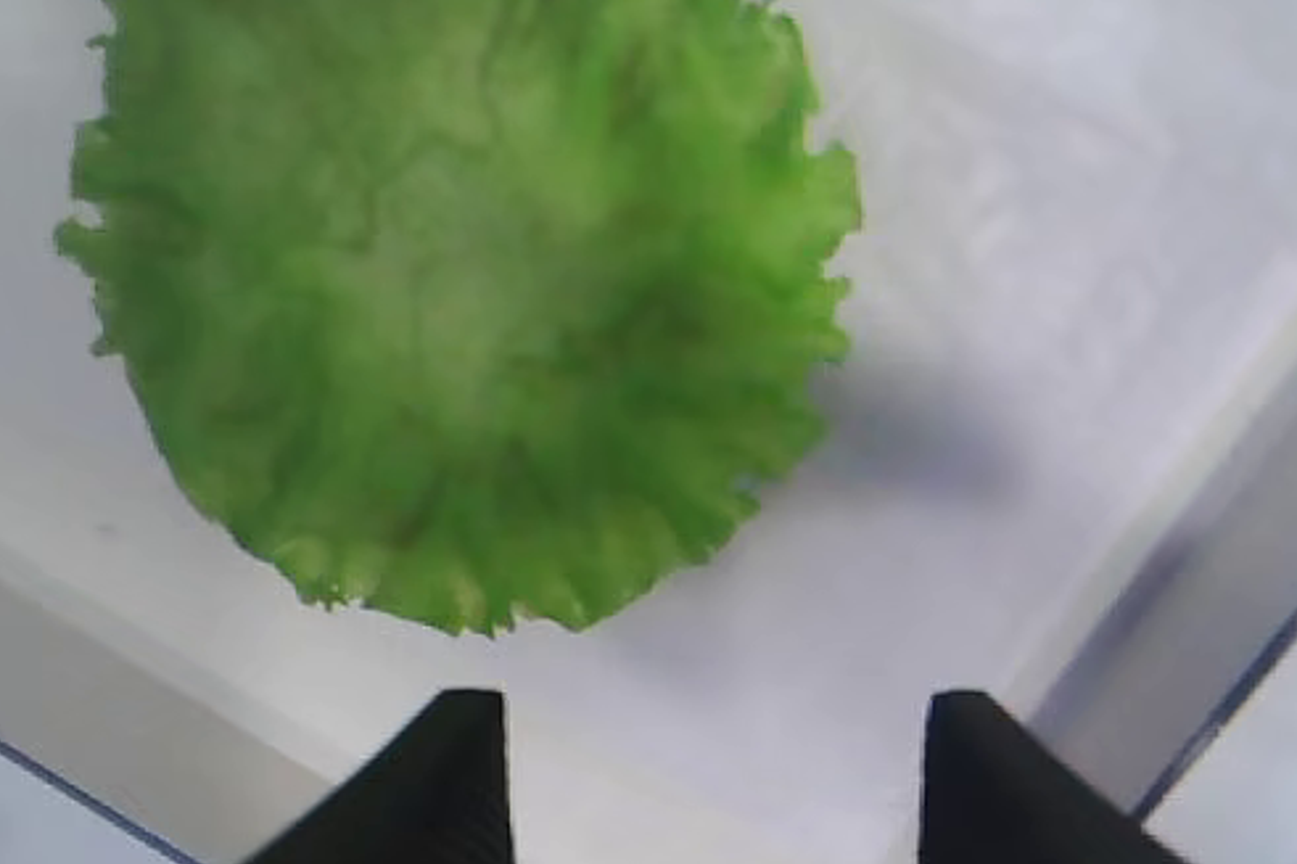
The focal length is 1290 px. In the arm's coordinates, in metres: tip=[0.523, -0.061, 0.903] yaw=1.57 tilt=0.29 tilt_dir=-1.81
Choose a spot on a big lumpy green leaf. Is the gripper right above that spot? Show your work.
Big lumpy green leaf: at (458, 239)
Spot straight below the gripper: (865, 499)
Gap right in the image ≈ -0.056 m
Gap up in the image ≈ 0.039 m
Image right, in the arm's axes = (cos(yaw), sin(yaw)) = (cos(1.57), sin(1.57)) = (0.001, 1.000)
Image up, in the arm's axes = (-sin(yaw), cos(yaw)) = (-1.000, 0.001)
Move = gap right × image right + gap up × image up = -0.056 × (0.001, 1.000) + 0.039 × (-1.000, 0.001) = (-0.039, -0.056) m
New position = tip + move = (0.523, -0.061) + (-0.039, -0.056) = (0.484, -0.117) m
Distance to move = √((-0.039)² + (-0.056)²) = 0.068 m
Lined up (within 0.02 m)? 0.068 ≥ 0.02, so no
